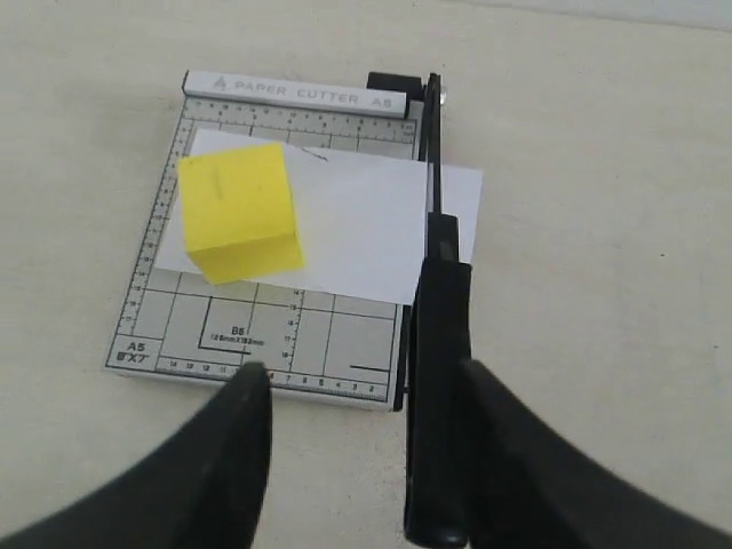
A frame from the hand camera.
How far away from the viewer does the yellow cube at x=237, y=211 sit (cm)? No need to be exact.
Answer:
31 centimeters
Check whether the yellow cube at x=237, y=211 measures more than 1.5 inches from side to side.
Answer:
yep
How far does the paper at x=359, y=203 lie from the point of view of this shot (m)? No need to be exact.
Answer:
0.38 meters
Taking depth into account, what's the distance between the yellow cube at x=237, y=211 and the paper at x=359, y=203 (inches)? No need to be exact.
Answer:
4 inches
